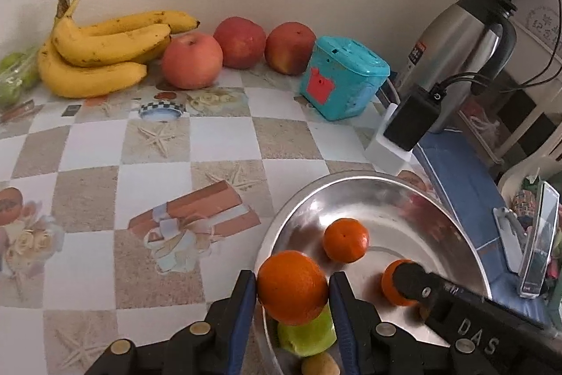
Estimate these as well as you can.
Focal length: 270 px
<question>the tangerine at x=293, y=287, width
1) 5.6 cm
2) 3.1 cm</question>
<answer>2)</answer>
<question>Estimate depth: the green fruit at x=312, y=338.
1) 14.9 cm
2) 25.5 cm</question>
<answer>1)</answer>
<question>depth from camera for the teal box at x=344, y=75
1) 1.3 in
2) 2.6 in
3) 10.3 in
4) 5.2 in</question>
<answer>3)</answer>
